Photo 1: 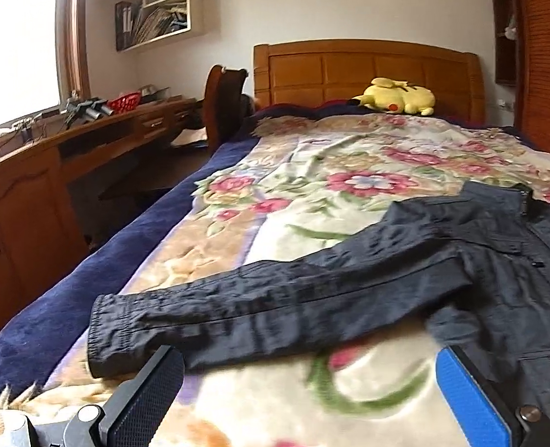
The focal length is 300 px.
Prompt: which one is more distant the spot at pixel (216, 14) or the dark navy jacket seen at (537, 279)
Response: spot at pixel (216, 14)

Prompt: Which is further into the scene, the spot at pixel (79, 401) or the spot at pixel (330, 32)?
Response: spot at pixel (330, 32)

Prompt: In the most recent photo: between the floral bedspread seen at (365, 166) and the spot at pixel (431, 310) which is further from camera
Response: floral bedspread seen at (365, 166)

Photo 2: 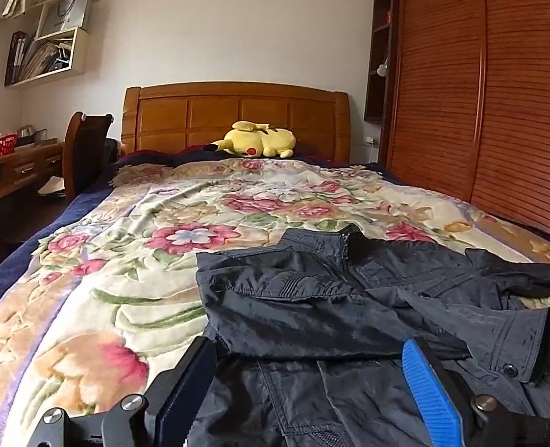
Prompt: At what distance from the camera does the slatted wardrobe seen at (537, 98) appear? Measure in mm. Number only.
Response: 702

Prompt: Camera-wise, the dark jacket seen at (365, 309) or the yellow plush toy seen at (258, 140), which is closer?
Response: dark jacket

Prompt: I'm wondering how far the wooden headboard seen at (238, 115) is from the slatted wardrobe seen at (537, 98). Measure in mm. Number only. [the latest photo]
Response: 1551

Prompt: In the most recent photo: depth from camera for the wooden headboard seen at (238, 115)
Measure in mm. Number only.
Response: 1766

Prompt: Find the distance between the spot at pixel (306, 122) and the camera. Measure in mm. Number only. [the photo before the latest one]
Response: 1410

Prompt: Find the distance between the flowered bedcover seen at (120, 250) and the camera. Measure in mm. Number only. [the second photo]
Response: 574

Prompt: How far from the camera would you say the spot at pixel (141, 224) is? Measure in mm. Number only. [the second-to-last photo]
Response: 546

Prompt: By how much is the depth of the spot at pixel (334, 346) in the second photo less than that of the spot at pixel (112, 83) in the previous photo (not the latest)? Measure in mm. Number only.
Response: 1277

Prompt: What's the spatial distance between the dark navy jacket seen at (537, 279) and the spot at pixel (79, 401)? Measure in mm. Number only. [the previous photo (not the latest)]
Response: 522

